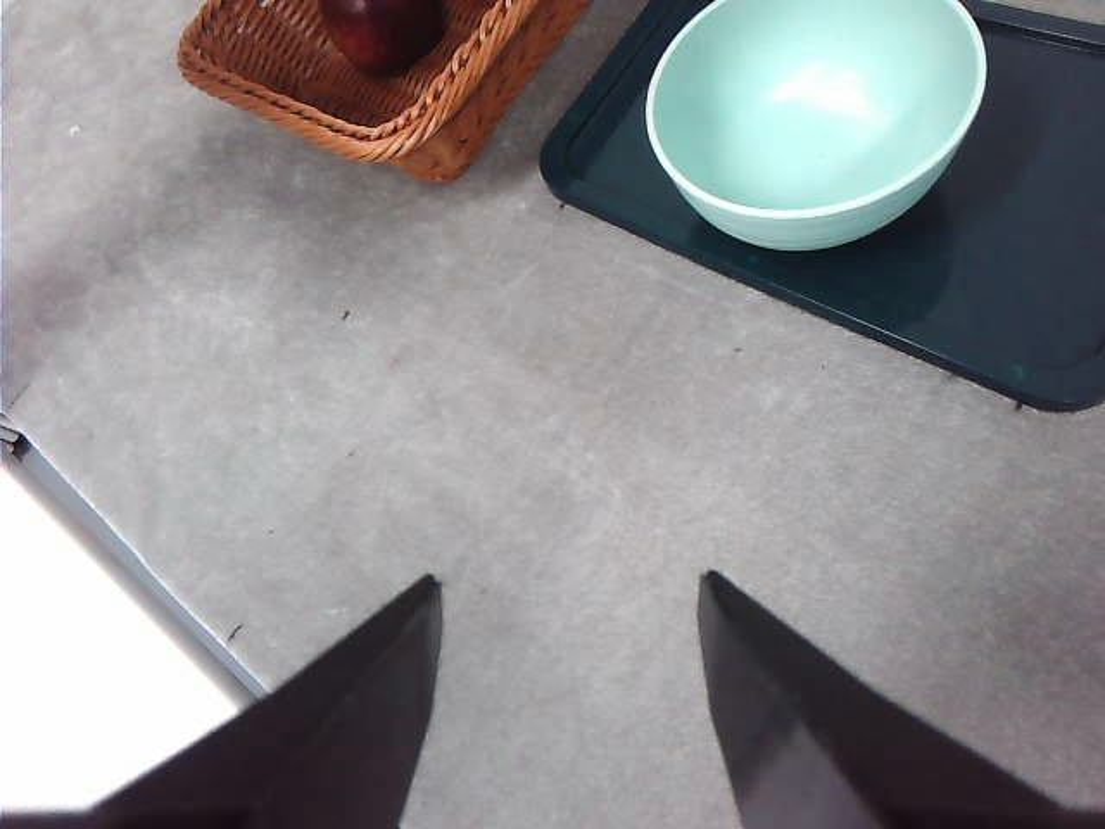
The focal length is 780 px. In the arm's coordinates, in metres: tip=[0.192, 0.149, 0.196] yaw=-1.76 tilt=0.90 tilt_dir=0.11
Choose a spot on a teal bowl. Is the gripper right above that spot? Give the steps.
Teal bowl: pixel (803, 120)
Where the gripper would land: (738, 716)
Offset right in the picture ≈ 0.053 m
Offset up in the picture ≈ 0.244 m
Picture right, in the arm's axes = (cos(yaw), sin(yaw)) = (cos(-1.76), sin(-1.76)) = (-0.188, -0.982)
Picture up, in the arm's axes = (-sin(yaw), cos(yaw)) = (0.982, -0.188)
Move = offset right × picture right + offset up × picture up = 0.053 × (-0.188, -0.982) + 0.244 × (0.982, -0.188) = (0.230, -0.098) m
Goal = tip + move = (0.192, 0.149) + (0.230, -0.098) = (0.422, 0.051) m
Length of the move = √(0.230² + (-0.098)²) = 0.250 m
Lined up (within 0.02 m)? 0.250 ≥ 0.02, so no
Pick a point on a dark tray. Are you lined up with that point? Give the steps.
Dark tray: pixel (985, 284)
Where the gripper would land: (738, 716)
Offset right in the picture ≈ 0.108 m
Offset up in the picture ≈ 0.151 m
Picture right, in the arm's axes = (cos(yaw), sin(yaw)) = (cos(-1.76), sin(-1.76)) = (-0.188, -0.982)
Picture up, in the arm's axes = (-sin(yaw), cos(yaw)) = (0.982, -0.188)
Move = offset right × picture right + offset up × picture up = 0.108 × (-0.188, -0.982) + 0.151 × (0.982, -0.188) = (0.128, -0.134) m
Goal = tip + move = (0.192, 0.149) + (0.128, -0.134) = (0.320, 0.015) m
Length of the move = √(0.128² + (-0.134)²) = 0.185 m
Lined up (within 0.02 m)? 0.185 ≥ 0.02, so no
